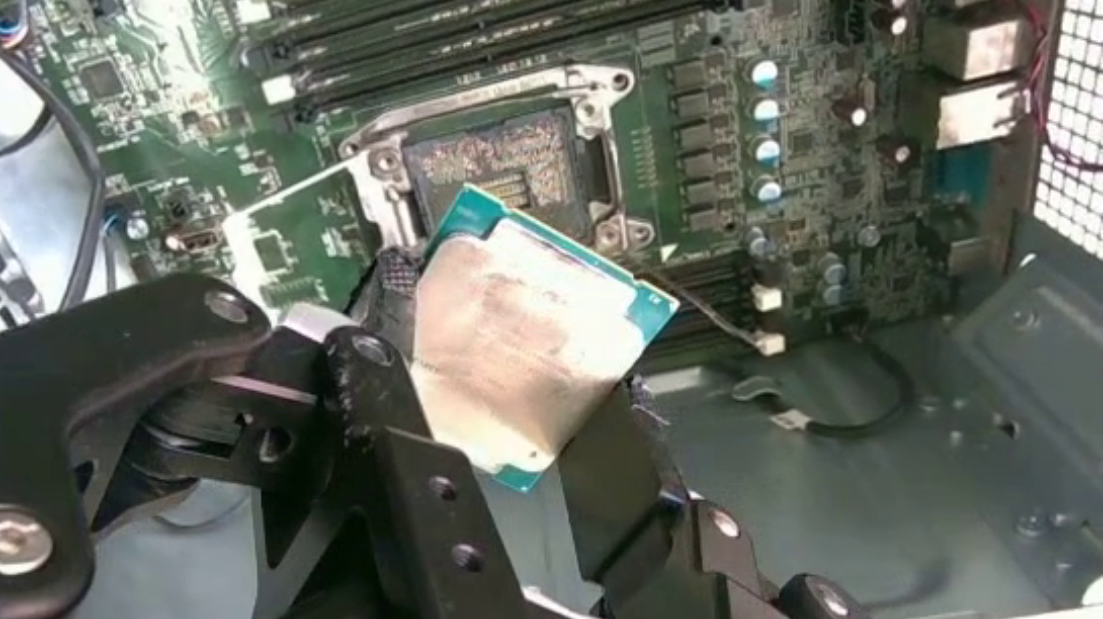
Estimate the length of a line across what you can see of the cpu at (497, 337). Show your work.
Actual span ≈ 4.0 cm
Edge pixels: (415, 291), (600, 396)
Apparent span = sqrt((600 - 415)^2 + (396 - 291)^2) = 213 px
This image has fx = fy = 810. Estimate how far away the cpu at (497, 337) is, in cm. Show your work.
Depth = focal length * actual span / apparent span = 810 * 4.0 / 213 = 15.2 cm
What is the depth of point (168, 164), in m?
0.285
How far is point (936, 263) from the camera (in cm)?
29.3
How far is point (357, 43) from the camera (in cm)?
25.8
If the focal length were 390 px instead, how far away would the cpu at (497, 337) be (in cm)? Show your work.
Depth = focal length * actual span / apparent span = 390 * 4.0 / 213 = 7.3 cm
